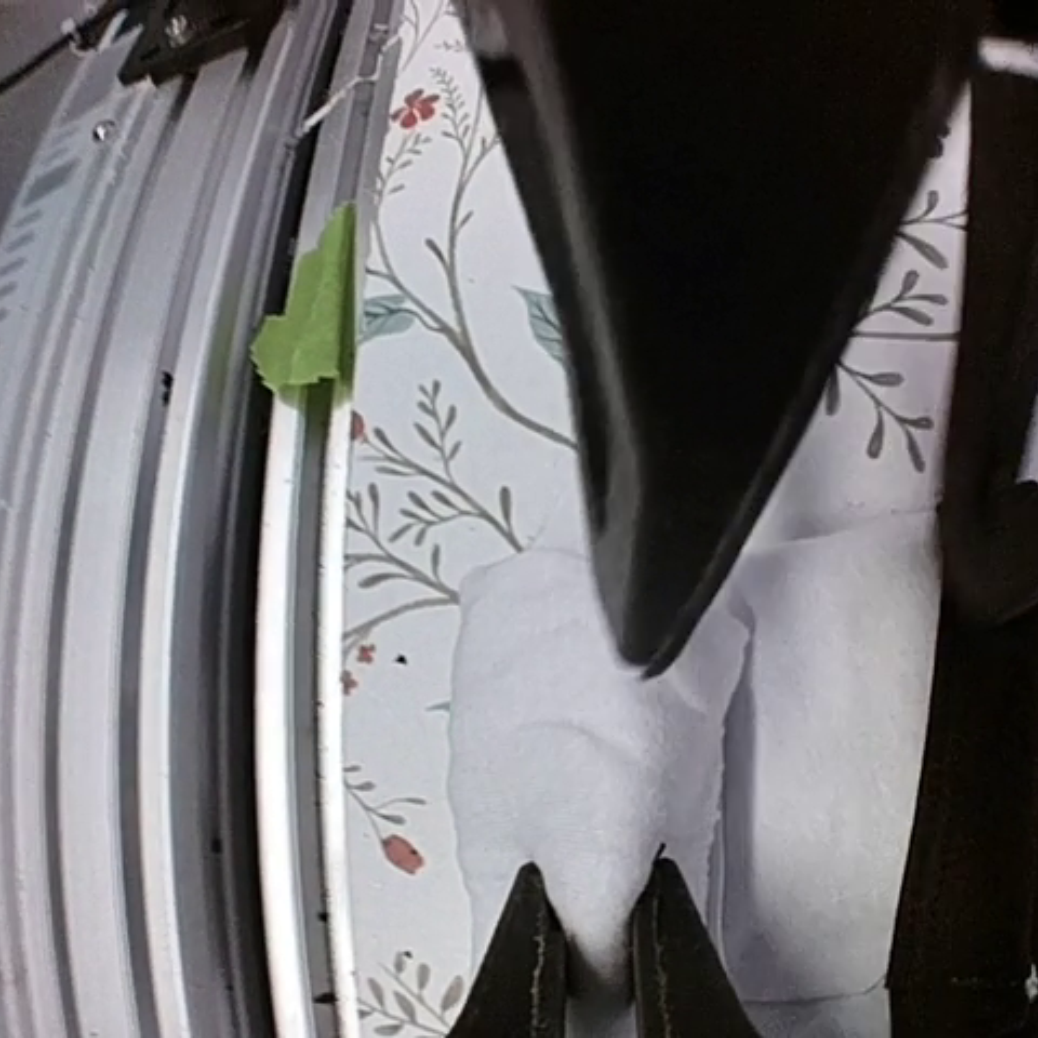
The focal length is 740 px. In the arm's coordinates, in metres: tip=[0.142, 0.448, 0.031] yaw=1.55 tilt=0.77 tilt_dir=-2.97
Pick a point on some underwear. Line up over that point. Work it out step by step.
Underwear: at (546, 736)
Spot straight below the gripper: (602, 892)
Gap right in the picture: about -0.004 m
Gap up in the picture: about 0.022 m
Picture right, in the arm's axes = (cos(yaw), sin(yaw)) = (cos(1.55), sin(1.55)) = (0.021, 1.000)
Picture up, in the arm's axes = (-sin(yaw), cos(yaw)) = (-1.000, 0.021)
Move = gap right * picture right + gap up * picture up = -0.004 * (0.021, 1.000) + 0.022 * (-1.000, 0.021) = (-0.022, -0.004) m
Target = tip + move = (0.142, 0.448) + (-0.022, -0.004) = (0.120, 0.444) m
Distance to move = sqrt((-0.022)^2 + (-0.004)^2) = 0.022 m
Lined up before the move (within 0.02 m)? 0.022 >= 0.02, so no
